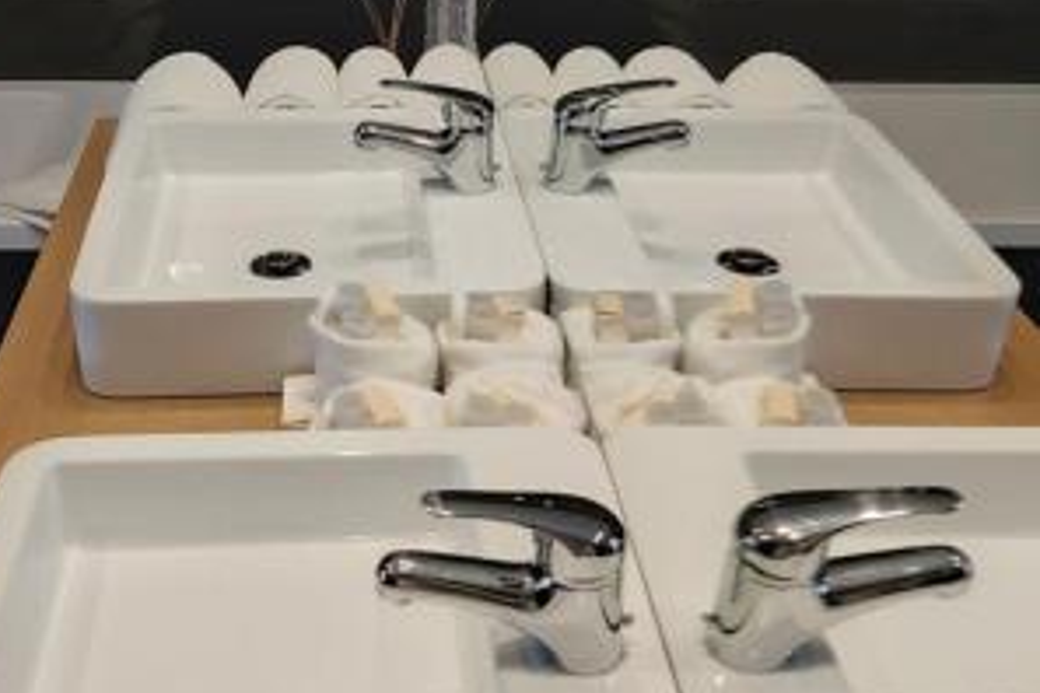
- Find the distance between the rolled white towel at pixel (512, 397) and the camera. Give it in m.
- Somewhere near 1.339 m.
